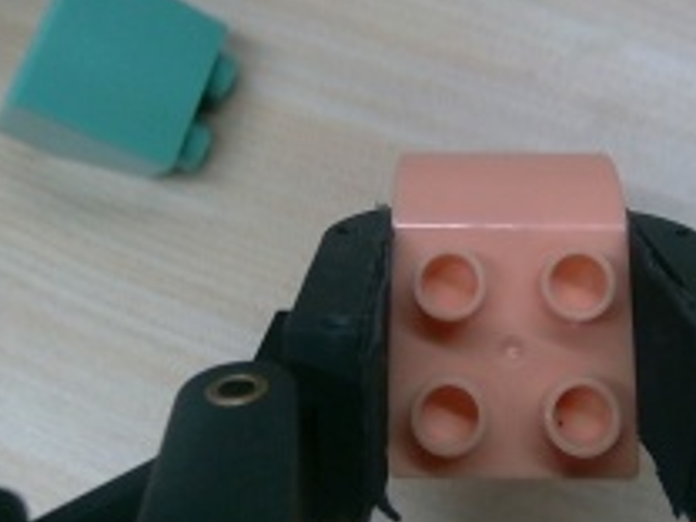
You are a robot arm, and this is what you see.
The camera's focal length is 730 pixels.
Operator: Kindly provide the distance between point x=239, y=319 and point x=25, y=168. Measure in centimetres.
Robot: Roughly 5.9 cm
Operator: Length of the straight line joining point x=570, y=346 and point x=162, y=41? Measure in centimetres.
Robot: Roughly 9.5 cm
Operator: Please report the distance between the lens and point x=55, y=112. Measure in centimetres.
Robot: Roughly 13.1 cm
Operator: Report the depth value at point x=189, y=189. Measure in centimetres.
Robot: Roughly 15.3 cm
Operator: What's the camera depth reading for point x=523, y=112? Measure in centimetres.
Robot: Roughly 14.3 cm
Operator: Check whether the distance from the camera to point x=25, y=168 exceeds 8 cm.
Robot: Yep
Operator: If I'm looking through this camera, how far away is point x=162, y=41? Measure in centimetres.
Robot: Roughly 13.9 cm
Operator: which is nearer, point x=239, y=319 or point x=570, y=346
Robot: Point x=570, y=346
